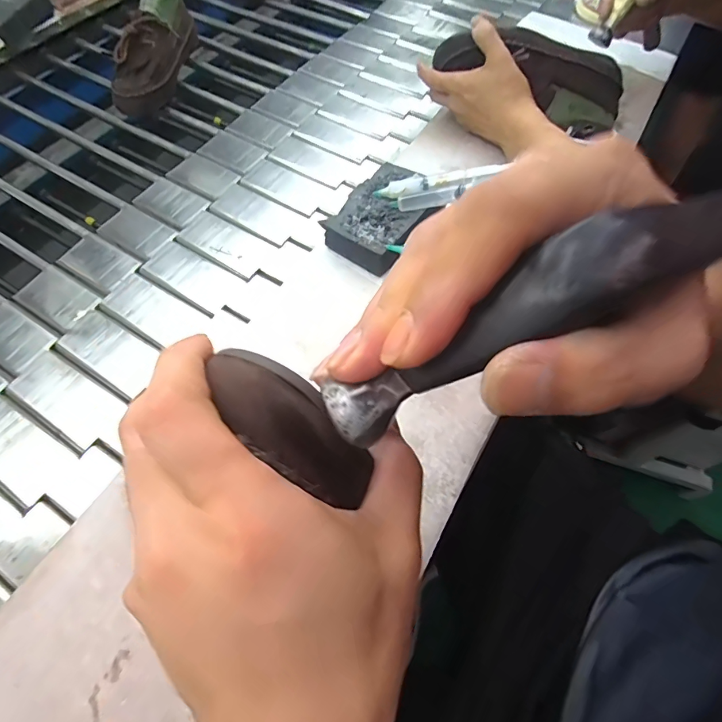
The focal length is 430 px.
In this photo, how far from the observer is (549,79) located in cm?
52.3

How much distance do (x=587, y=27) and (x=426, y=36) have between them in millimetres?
273

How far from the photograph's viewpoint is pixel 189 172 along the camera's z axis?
2.019 feet

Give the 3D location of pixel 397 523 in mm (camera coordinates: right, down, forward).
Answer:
(13, 57, 151)

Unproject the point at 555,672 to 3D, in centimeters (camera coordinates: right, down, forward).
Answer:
(20.0, 31.9, 44.0)

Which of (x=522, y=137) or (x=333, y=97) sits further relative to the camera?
(x=333, y=97)

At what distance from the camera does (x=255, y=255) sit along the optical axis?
541mm

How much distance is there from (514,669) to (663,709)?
19.6 cm

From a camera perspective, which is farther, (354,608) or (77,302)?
(77,302)

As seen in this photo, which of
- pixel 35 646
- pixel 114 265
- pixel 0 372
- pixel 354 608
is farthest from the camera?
pixel 114 265

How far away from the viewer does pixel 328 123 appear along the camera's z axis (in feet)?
2.21

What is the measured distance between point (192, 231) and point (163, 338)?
0.17m

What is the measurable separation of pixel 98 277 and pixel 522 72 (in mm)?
556

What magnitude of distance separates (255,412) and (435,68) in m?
0.57

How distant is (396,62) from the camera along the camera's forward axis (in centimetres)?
75.9

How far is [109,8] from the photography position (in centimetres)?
82.9

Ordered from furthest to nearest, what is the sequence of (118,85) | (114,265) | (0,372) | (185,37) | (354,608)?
(185,37) → (118,85) → (114,265) → (0,372) → (354,608)

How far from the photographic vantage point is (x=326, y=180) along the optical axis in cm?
61.0

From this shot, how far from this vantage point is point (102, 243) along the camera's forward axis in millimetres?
549

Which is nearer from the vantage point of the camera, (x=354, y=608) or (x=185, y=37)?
(x=354, y=608)

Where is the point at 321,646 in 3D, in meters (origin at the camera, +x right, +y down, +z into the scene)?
(-0.011, 0.080, 0.120)

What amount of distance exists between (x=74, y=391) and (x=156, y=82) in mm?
518

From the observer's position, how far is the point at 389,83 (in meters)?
0.72
